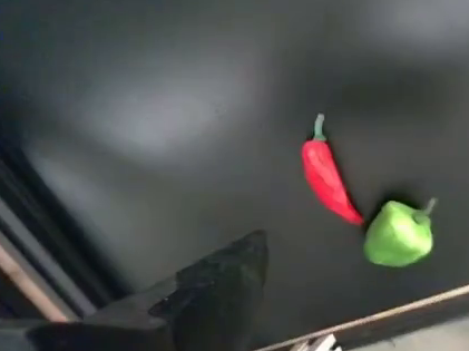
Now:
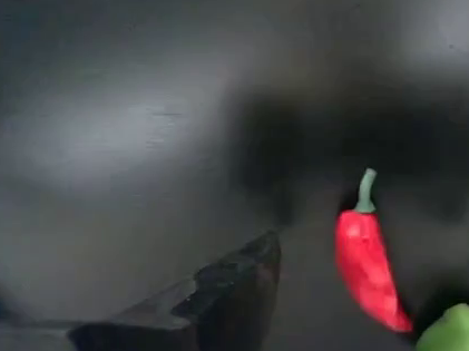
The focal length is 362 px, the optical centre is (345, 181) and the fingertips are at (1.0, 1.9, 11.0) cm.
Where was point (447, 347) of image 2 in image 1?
[381, 222]
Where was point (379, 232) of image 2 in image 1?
[330, 153]
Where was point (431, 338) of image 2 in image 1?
[371, 221]
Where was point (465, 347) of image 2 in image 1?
[389, 221]
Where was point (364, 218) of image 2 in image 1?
[319, 144]
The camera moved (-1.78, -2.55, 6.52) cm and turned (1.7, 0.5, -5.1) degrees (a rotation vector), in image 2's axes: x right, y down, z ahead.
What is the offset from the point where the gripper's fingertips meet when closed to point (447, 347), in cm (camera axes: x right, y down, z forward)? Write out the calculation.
Match in image 1: (381, 222)
Lens distortion: small
Corrected for the turn = (381, 222) rotated by (-1.7, -0.5, 5.1) degrees = (374, 236)
Shift in y = 236 - 347 = -111 px
Pixels from centre = 236 - 181 = 55 px
Depth = (focal length · move down - pixels from centre · move ahead) / shift = (362 · (-2.55) - 55 · 6.52) / (-111) = (-923.1 - 358.6) / (-111) = -1281.7 / (-111) = 11.5 cm
Right of the camera = (x - centre x) · depth / focal length = (447 - 345) · 11.5 / 362 = 3.2 cm
Down from the camera = (y - centre y) · depth / focal length = (347 - 181) · 11.5 / 362 = 5.3 cm
From the fingertips = (right, down, depth) - fingertips = (3.2, 5.3, 11.5) - (1.0, 1.9, 11.0) = (2.2, 3.4, 0.5) cm
Between the fingers? no
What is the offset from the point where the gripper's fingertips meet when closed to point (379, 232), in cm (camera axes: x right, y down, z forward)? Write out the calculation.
Match in image 1: (330, 153)
Lens distortion: small
Corrected for the turn = (330, 153) rotated by (-1.7, -0.5, 5.1) degrees = (329, 162)
Shift in y = 162 - 232 = -70 px
Pixels from centre = 162 - 181 = -19 px
Depth = (focal length · move down - pixels from centre · move ahead) / shift = (362 · (-2.55) - (-19) · 6.52) / (-70) = (-923.1 - (-123.88)) / (-70) = -799.22 / (-70) = 11.4 cm
Right of the camera = (x - centre x) · depth / focal length = (379 - 345) · 11.4 / 362 = 1.1 cm
Down from the camera = (y - centre y) · depth / focal length = (232 - 181) · 11.4 / 362 = 1.6 cm
From the fingertips = (right, down, depth) - fingertips = (1.1, 1.6, 11.4) - (1.0, 1.9, 11.0) = (0.1, -0.3, 0.4) cm
Between the fingers? maybe
